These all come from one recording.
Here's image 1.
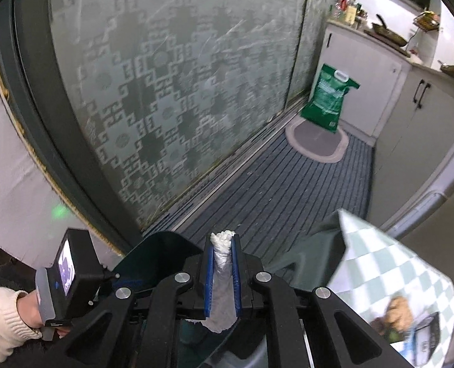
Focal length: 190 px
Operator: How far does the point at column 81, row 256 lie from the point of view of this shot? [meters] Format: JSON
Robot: {"result_m": 0.144}
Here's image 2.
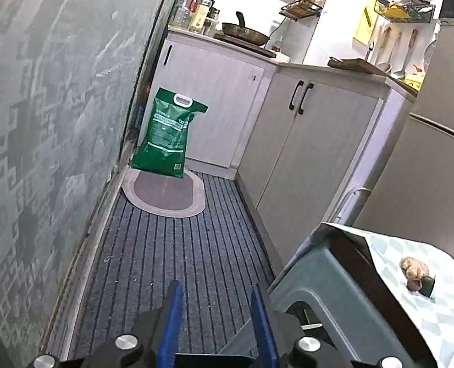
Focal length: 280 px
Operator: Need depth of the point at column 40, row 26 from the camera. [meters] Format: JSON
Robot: {"result_m": 0.170}
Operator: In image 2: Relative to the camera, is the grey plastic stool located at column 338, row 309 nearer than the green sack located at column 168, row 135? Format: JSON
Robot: {"result": true}
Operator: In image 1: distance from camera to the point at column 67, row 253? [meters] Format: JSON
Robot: {"result_m": 0.142}
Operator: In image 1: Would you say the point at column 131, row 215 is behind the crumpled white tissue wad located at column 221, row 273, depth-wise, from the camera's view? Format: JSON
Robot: {"result": true}
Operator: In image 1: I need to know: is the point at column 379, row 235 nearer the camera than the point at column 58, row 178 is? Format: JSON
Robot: {"result": true}
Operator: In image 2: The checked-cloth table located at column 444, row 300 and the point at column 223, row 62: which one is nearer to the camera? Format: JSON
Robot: {"result": "checked-cloth table located at column 444, row 300"}
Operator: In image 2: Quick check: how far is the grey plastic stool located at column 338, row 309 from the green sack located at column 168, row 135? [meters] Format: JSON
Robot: {"result_m": 1.205}
